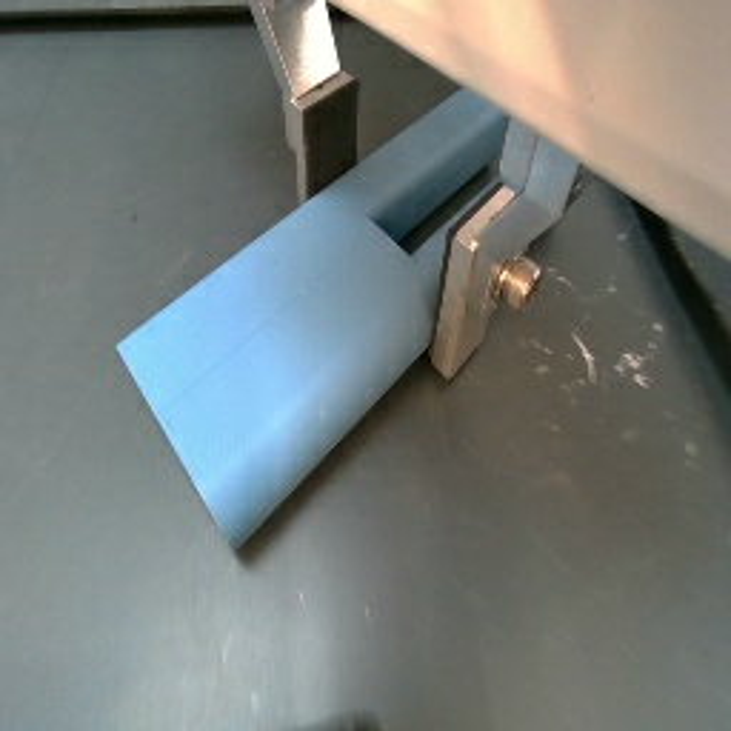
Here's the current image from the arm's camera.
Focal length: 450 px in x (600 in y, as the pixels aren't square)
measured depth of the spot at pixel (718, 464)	127 mm
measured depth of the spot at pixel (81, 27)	235 mm
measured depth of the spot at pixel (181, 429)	99 mm
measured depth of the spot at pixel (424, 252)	130 mm
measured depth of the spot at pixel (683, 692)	101 mm
